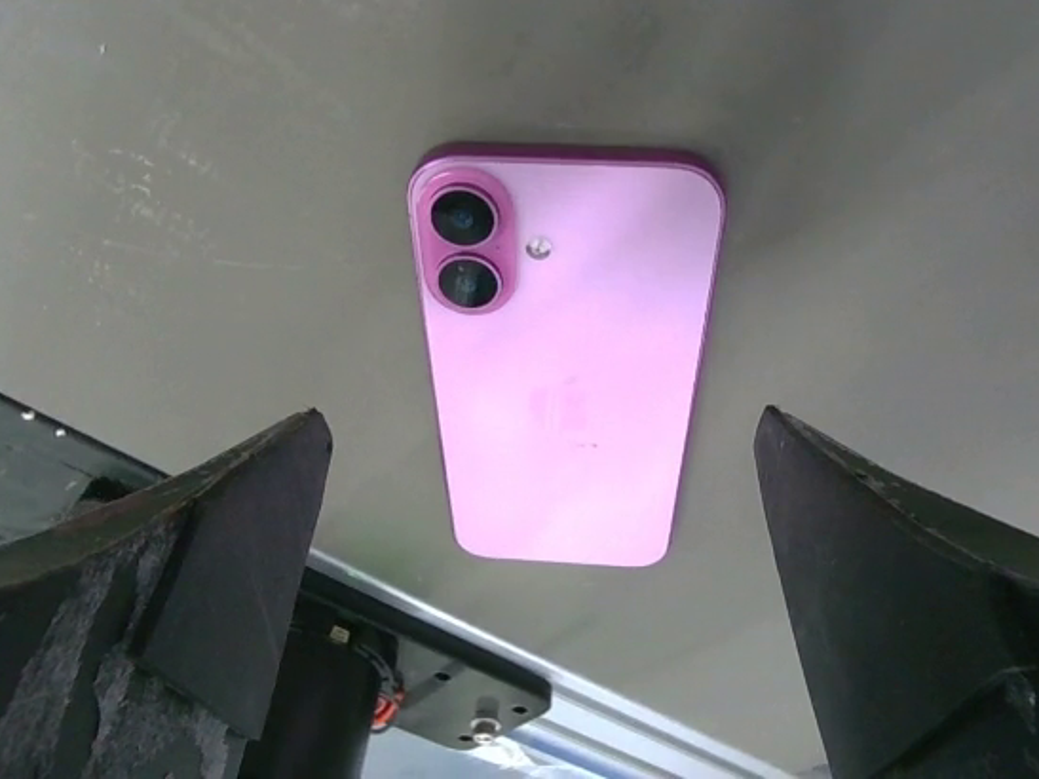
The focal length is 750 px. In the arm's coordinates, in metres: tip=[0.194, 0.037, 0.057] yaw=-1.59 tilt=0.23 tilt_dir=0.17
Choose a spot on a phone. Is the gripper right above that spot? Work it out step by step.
Phone: pixel (566, 261)
Where the gripper would land: (550, 308)
Gap right in the image ≈ 0.004 m
Gap up in the image ≈ 0.014 m
Image right, in the arm's axes = (cos(yaw), sin(yaw)) = (cos(-1.59), sin(-1.59)) = (-0.019, -1.000)
Image up, in the arm's axes = (-sin(yaw), cos(yaw)) = (1.000, -0.019)
Move = gap right × image right + gap up × image up = 0.004 × (-0.019, -1.000) + 0.014 × (1.000, -0.019) = (0.014, -0.004) m
Target = tip + move = (0.194, 0.037) + (0.014, -0.004) = (0.208, 0.033) m
Distance to move = √(0.014² + (-0.004)²) = 0.015 m
Lined up (within 0.02 m)? 0.015 < 0.02, so yes
